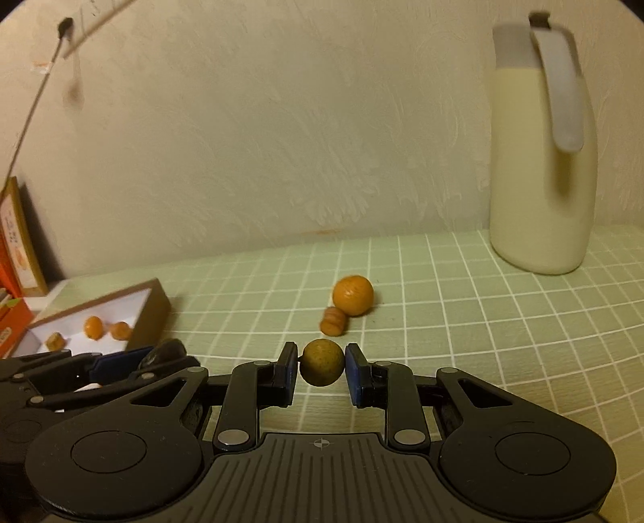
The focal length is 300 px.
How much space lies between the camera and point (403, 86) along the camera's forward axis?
30.4cm

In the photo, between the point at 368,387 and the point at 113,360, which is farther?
the point at 113,360

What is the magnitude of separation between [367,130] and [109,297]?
416mm

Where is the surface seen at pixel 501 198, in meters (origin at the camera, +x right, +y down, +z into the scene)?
(0.193, -0.085, 0.272)

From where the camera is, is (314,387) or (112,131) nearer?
(314,387)

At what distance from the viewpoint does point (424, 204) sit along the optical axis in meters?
0.388

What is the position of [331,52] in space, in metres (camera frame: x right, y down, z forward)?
(0.012, -0.277, 0.293)

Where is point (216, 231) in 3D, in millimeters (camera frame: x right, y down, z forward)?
(-172, -77, 469)

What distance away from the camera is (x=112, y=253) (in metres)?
0.539

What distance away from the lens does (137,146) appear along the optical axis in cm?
39.7

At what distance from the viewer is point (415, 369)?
0.707 feet

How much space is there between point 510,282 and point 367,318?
0.516 feet

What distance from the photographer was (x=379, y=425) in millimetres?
184

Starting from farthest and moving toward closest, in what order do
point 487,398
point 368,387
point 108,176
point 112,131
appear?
point 108,176 → point 112,131 → point 368,387 → point 487,398

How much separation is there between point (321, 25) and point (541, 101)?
0.266 m

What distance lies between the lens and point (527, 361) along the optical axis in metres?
0.189

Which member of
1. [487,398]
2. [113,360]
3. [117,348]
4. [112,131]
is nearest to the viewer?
[487,398]

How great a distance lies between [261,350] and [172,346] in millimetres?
109

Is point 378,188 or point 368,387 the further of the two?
point 378,188

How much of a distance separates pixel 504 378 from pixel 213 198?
442 millimetres

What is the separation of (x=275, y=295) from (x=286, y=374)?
244 millimetres

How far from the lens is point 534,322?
21.7cm

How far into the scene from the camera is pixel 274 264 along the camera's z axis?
1.301 feet
